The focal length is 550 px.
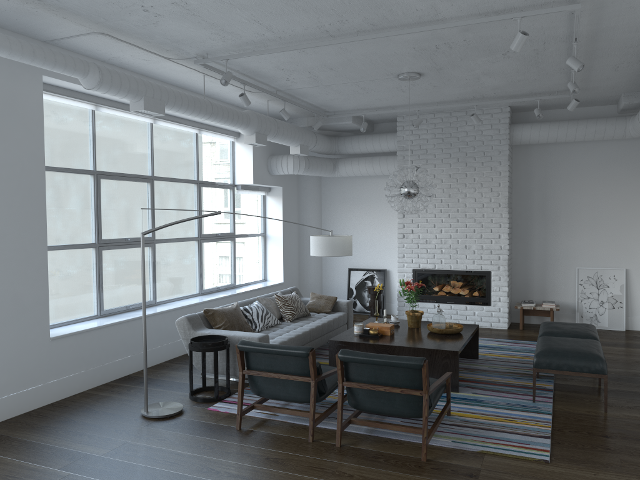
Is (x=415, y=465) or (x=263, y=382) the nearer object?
(x=415, y=465)

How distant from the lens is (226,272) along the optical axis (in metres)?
40.7

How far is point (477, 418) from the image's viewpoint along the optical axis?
4.50 metres

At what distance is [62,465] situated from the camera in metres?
3.73

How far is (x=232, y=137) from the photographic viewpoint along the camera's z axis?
826cm

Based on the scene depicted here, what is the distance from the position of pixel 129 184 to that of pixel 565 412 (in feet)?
68.8

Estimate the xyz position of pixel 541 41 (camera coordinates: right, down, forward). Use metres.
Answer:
(2.00, -1.79, 5.01)

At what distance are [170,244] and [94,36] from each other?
20584mm

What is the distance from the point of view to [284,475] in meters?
3.55

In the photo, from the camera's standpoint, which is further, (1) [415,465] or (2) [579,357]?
(2) [579,357]

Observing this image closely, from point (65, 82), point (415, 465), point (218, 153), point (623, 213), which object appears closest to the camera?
point (415, 465)

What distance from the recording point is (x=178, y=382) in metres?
5.58

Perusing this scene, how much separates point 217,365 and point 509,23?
3.84 metres

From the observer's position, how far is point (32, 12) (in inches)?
165

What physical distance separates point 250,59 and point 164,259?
19.2 meters

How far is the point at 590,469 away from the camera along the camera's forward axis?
11.8 ft

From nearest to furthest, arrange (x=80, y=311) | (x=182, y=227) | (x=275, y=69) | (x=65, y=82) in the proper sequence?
(x=65, y=82) → (x=275, y=69) → (x=80, y=311) → (x=182, y=227)

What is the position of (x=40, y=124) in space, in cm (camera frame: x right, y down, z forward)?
(-246, -102, 488)

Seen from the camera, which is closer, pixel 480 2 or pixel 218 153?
pixel 480 2

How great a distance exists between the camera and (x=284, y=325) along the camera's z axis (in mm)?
6414

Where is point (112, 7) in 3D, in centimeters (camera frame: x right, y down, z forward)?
(-154, -173, 412)

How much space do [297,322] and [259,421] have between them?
7.25 feet

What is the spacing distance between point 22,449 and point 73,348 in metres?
1.35
